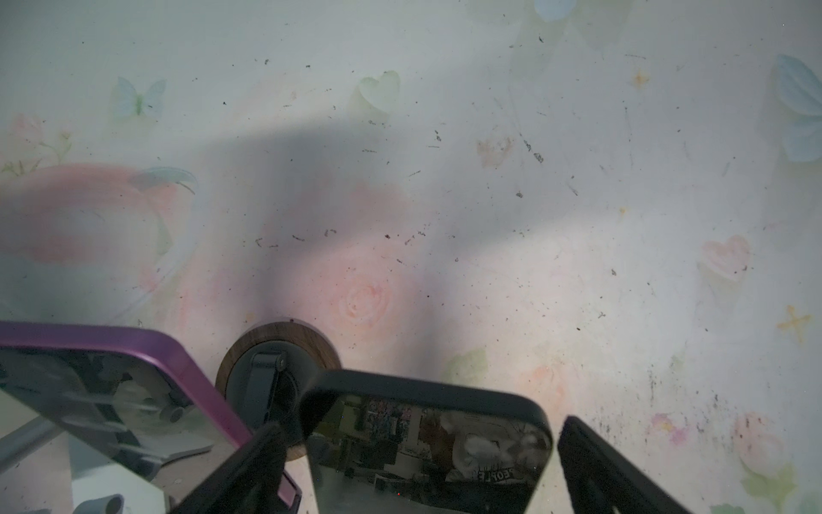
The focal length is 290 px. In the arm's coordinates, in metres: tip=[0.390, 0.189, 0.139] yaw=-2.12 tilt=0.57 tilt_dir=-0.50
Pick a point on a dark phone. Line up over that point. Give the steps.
Dark phone: at (427, 449)
Going straight down, the gripper lands at: (421, 356)
Error right in the image ≈ 0.003 m
Error up in the image ≈ 0.003 m
Image right, in the arm's axes = (cos(yaw), sin(yaw)) = (cos(-2.12), sin(-2.12)) = (-0.522, -0.853)
Image up, in the arm's axes = (-sin(yaw), cos(yaw)) = (0.853, -0.522)
Move = error right * image right + error up * image up = 0.003 * (-0.522, -0.853) + 0.003 * (0.853, -0.522) = (0.001, -0.004) m
Goal = tip + move = (0.390, 0.189) + (0.001, -0.004) = (0.391, 0.185) m
Distance to move = sqrt(0.001^2 + (-0.004)^2) = 0.004 m
Lined up before moving (within 0.02 m)? 0.004 < 0.02, so yes
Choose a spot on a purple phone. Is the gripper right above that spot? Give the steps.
Purple phone: at (110, 400)
Going straight down, the gripper lands at: (421, 356)
Error right in the image ≈ -0.107 m
Error up in the image ≈ 0.007 m, after correcting for the viewing angle (in raw pixels, the point is below the landing spot)
Image right, in the arm's axes = (cos(yaw), sin(yaw)) = (cos(-2.12), sin(-2.12)) = (-0.522, -0.853)
Image up, in the arm's axes = (-sin(yaw), cos(yaw)) = (0.853, -0.522)
Move = error right * image right + error up * image up = -0.107 * (-0.522, -0.853) + 0.007 * (0.853, -0.522) = (0.062, 0.088) m
Goal = tip + move = (0.390, 0.189) + (0.062, 0.088) = (0.452, 0.277) m
Distance to move = sqrt(0.062^2 + 0.088^2) = 0.108 m
Lined up (within 0.02 m)? 0.108 >= 0.02, so no
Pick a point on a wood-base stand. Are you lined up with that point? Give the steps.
Wood-base stand: at (275, 332)
Going straight down, the gripper lands at: (421, 356)
Error right in the image ≈ -0.110 m
Error up in the image ≈ 0.017 m
Image right, in the arm's axes = (cos(yaw), sin(yaw)) = (cos(-2.12), sin(-2.12)) = (-0.522, -0.853)
Image up, in the arm's axes = (-sin(yaw), cos(yaw)) = (0.853, -0.522)
Move = error right * image right + error up * image up = -0.110 * (-0.522, -0.853) + 0.017 * (0.853, -0.522) = (0.072, 0.085) m
Goal = tip + move = (0.390, 0.189) + (0.072, 0.085) = (0.462, 0.274) m
Distance to move = sqrt(0.072^2 + 0.085^2) = 0.111 m
Lined up (within 0.02 m)? 0.111 >= 0.02, so no
